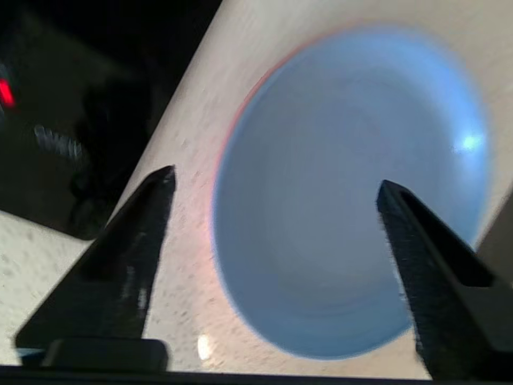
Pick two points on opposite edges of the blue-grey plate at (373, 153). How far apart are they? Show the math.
Real size ≈ 20.9 cm
Opposite edges: (248, 325), (444, 57)
Size in pixels = √((444 − 248)² + (325 − 57)²) = 332 px
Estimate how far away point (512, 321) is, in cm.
6.7
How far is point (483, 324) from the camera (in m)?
0.07
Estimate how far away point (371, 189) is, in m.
0.25
